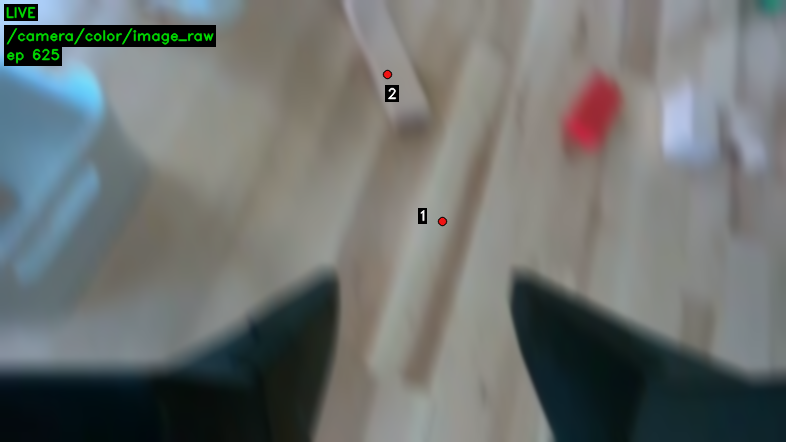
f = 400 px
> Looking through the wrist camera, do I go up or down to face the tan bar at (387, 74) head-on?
Up
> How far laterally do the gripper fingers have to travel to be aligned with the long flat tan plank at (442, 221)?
2.4 cm right
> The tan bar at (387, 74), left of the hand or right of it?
Left
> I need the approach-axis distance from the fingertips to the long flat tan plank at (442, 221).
17.9 cm
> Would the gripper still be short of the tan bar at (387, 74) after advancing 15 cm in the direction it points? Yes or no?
Yes
